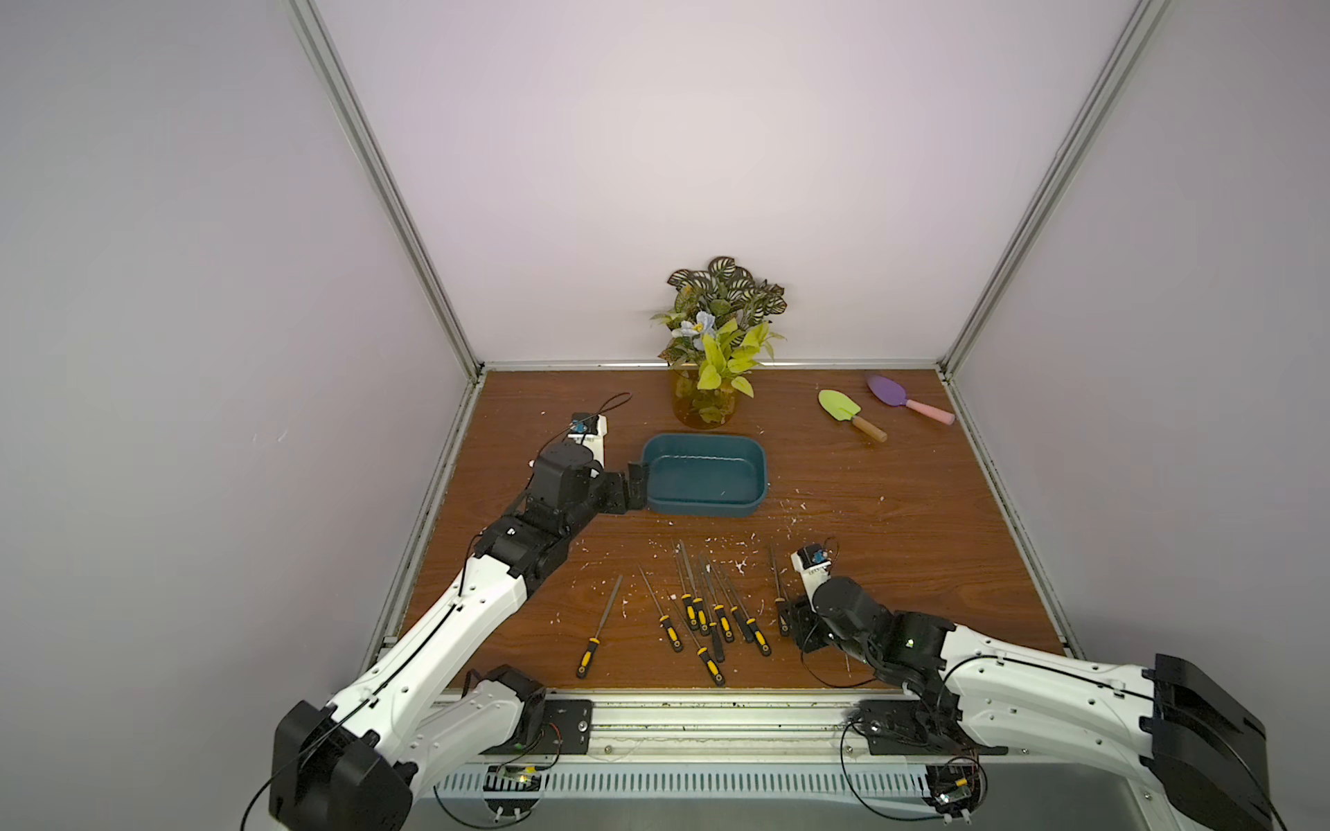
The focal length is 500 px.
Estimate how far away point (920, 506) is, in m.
1.002
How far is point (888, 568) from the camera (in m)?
0.961
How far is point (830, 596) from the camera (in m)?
0.650
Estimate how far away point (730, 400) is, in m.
1.096
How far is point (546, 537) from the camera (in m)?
0.567
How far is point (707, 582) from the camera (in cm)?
89.5
